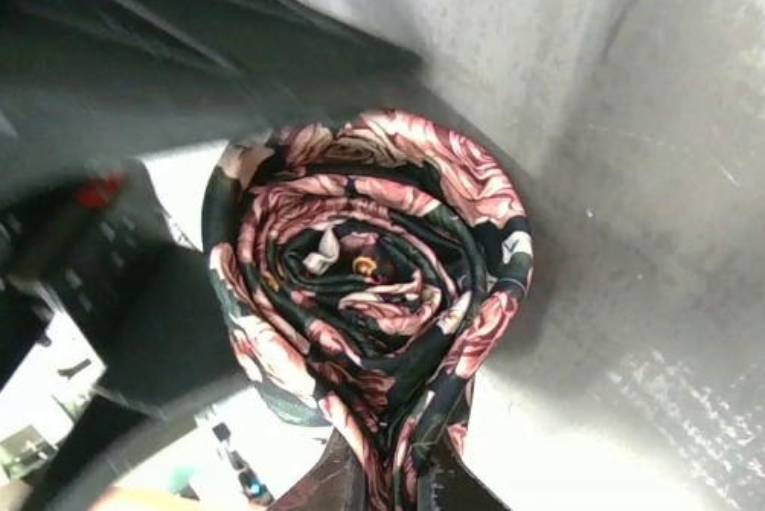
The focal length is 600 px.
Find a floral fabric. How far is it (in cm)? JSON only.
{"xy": [368, 240], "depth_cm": 13.6}
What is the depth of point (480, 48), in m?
0.109
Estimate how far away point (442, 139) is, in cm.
12.5
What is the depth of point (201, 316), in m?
0.193
